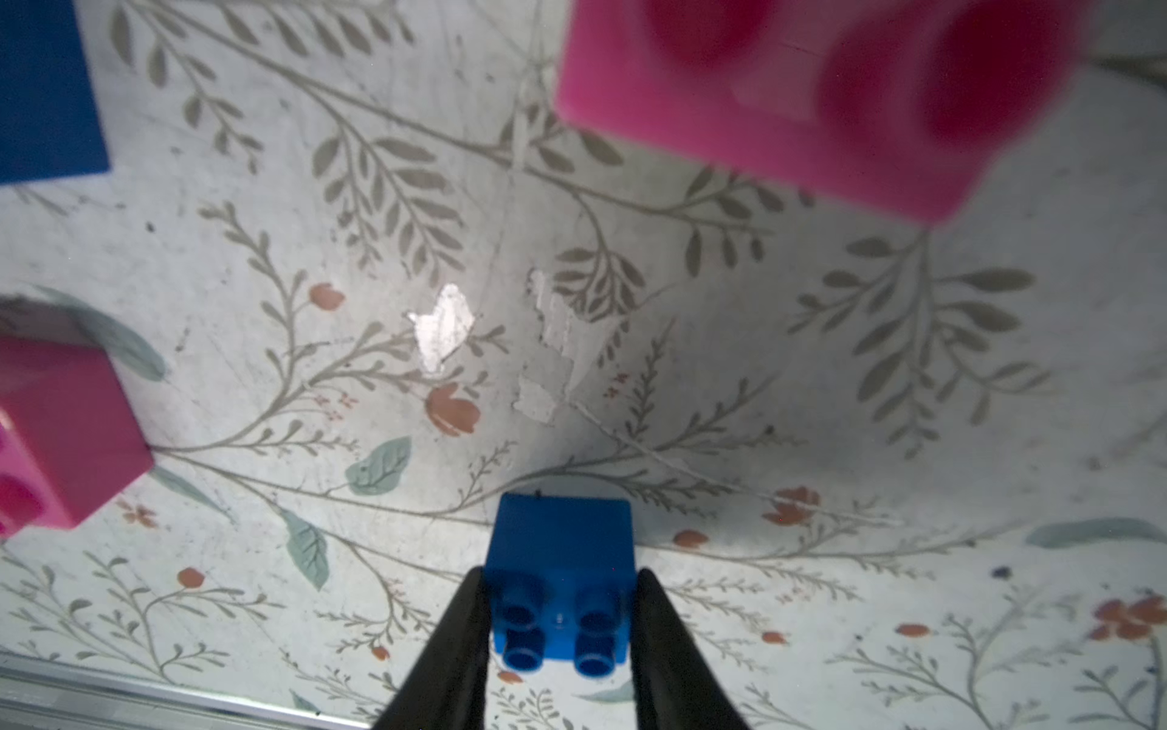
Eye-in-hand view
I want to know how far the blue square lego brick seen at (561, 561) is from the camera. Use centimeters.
8.6 centimeters
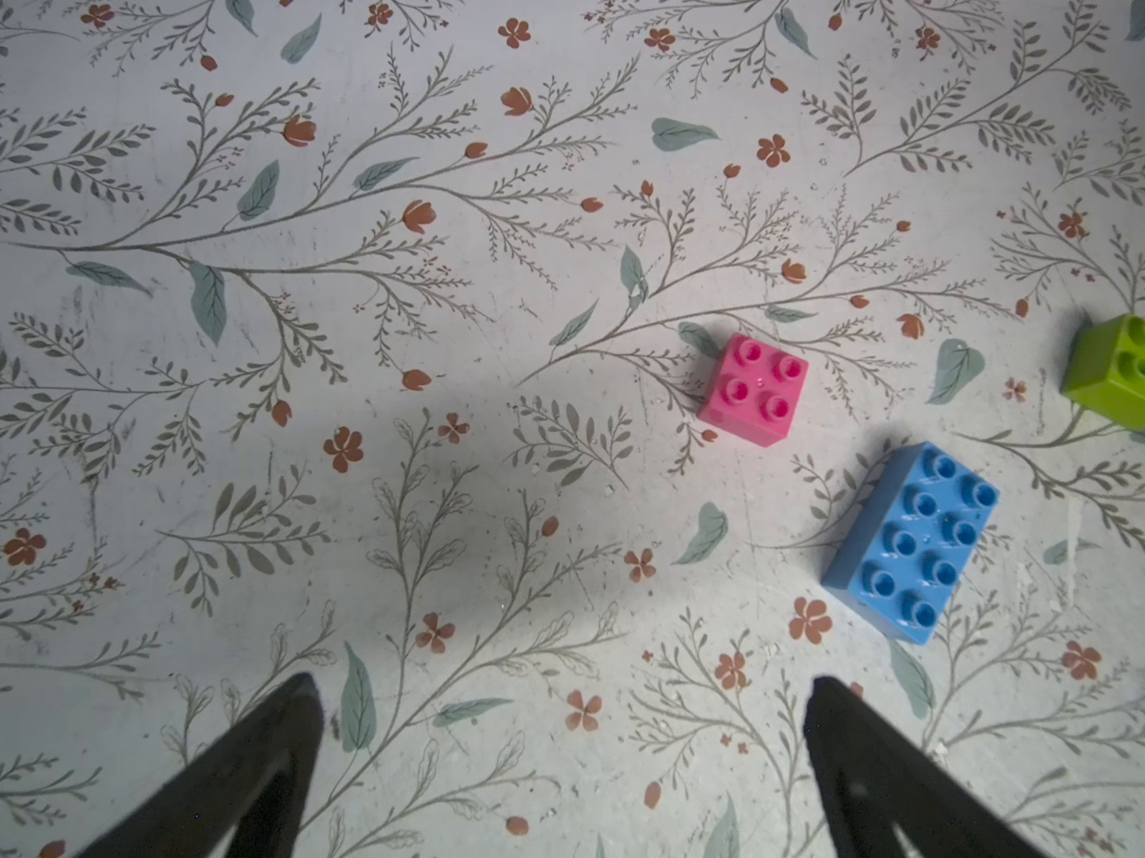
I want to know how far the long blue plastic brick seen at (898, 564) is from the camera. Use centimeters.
17.4 centimeters
